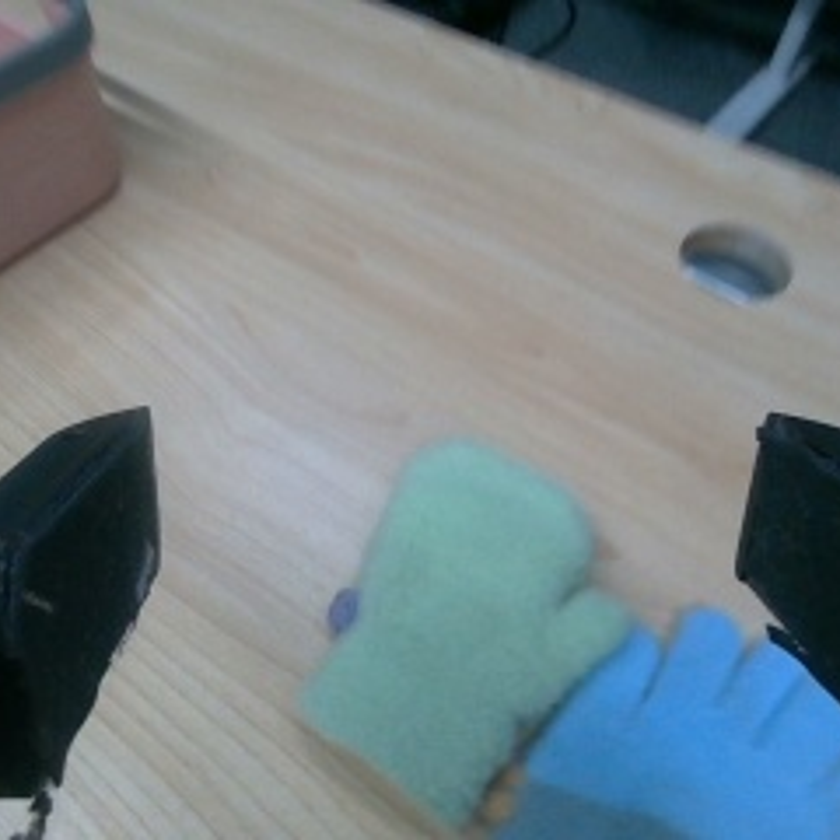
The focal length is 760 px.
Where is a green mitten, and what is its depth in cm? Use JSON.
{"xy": [484, 624], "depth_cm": 23.2}
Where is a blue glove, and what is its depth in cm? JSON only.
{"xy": [698, 743], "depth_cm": 22.1}
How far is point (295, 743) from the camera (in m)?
0.23
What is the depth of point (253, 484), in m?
0.28
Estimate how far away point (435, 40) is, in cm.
46.1
